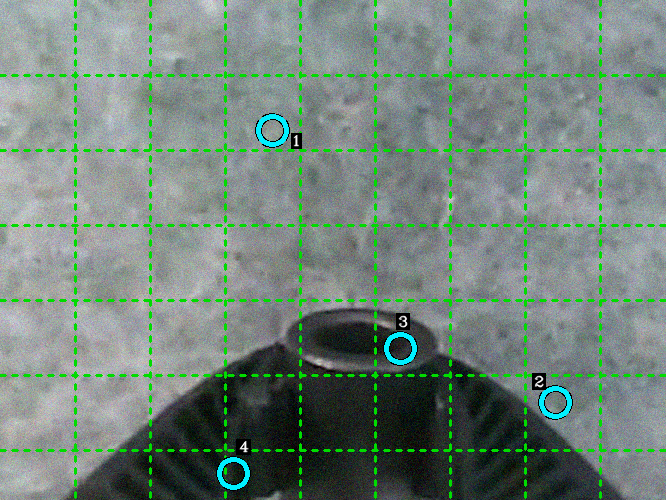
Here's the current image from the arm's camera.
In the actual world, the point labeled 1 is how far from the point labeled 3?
~39 millimetres

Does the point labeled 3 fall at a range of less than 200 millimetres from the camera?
Yes

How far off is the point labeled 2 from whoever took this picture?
~140 millimetres

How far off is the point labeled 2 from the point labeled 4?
~56 millimetres

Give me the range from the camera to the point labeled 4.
~105 millimetres

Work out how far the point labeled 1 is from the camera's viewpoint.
~139 millimetres

